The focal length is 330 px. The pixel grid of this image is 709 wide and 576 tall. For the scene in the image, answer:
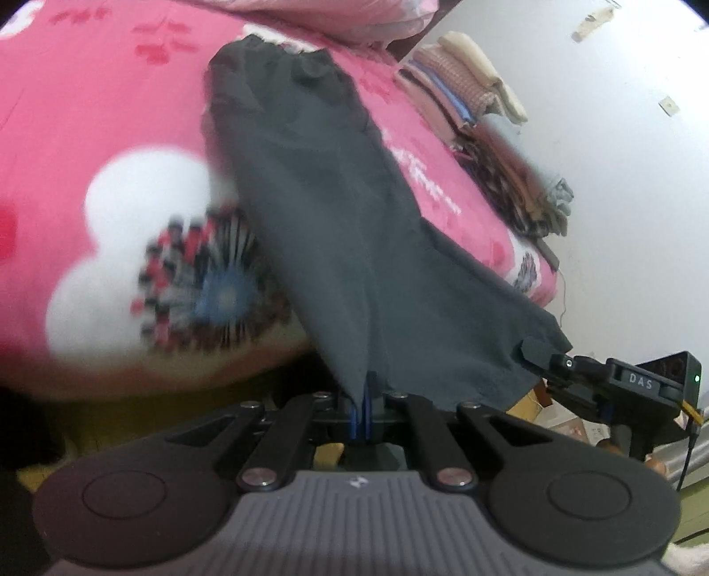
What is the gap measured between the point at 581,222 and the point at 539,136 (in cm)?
47.9

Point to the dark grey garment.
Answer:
(319,213)

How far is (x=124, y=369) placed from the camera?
6.72 inches

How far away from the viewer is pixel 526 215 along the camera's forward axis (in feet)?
1.936

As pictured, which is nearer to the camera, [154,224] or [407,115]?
[154,224]

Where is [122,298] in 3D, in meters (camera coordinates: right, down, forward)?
(-0.133, -0.003, 0.156)

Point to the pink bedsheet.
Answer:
[89,111]

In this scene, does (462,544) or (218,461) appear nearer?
(462,544)

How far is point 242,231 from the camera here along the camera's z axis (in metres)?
0.212

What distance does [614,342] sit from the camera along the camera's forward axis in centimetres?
117.2

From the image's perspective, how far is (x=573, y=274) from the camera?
1299mm

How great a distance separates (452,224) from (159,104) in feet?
1.217

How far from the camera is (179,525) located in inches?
1.69

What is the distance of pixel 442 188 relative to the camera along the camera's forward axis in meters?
0.478

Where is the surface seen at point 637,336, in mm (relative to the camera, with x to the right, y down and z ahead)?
(1261, 148, 1087)

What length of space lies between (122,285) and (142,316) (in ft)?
0.074

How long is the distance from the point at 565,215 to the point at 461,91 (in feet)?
1.204

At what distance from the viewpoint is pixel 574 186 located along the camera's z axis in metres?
1.239

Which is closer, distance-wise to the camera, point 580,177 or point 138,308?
point 138,308
